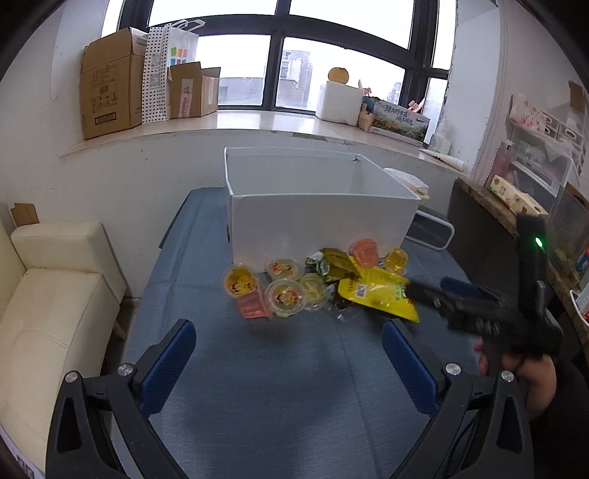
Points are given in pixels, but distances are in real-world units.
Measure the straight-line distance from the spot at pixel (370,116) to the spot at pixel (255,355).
My estimate is 881 mm.

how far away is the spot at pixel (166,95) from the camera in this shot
About 551 mm.

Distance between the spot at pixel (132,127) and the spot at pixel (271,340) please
About 791 mm.

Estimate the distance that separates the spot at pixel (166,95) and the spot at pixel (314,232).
roughly 743 mm

